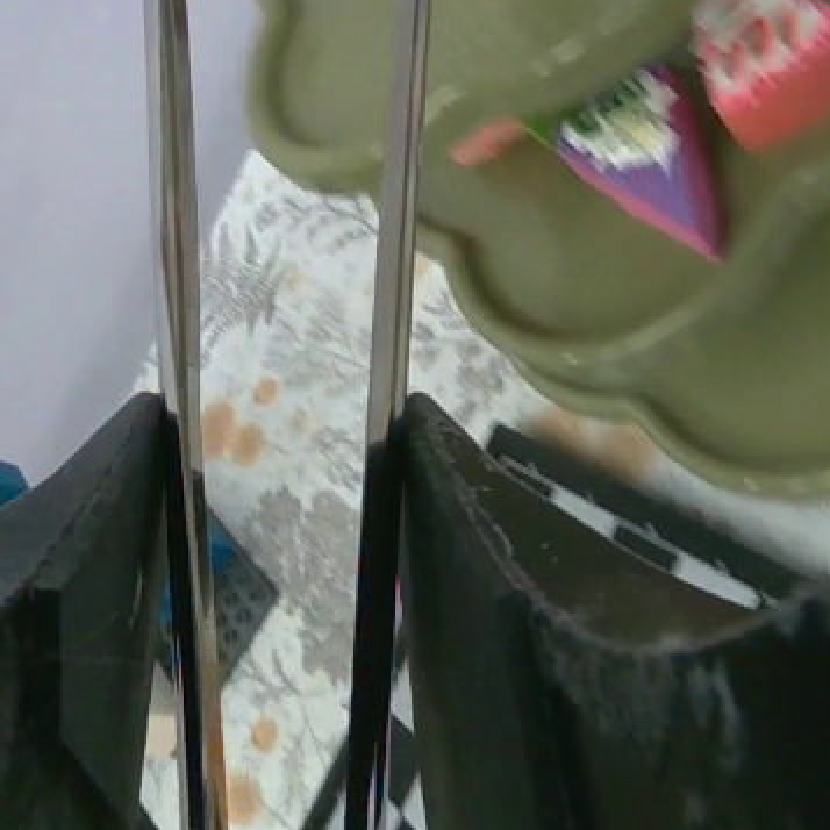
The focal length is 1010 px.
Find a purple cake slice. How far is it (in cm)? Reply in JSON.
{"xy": [624, 138], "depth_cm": 34.9}
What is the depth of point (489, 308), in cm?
39.3
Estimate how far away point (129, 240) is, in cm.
83.5
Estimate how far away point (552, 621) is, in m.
0.064
